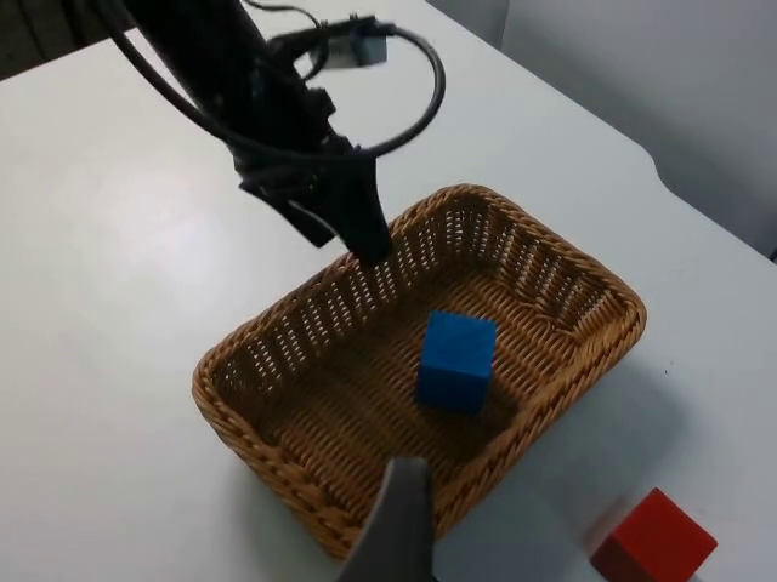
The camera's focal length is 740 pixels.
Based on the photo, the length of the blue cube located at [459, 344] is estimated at 7 cm.
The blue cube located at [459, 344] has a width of 5 cm.
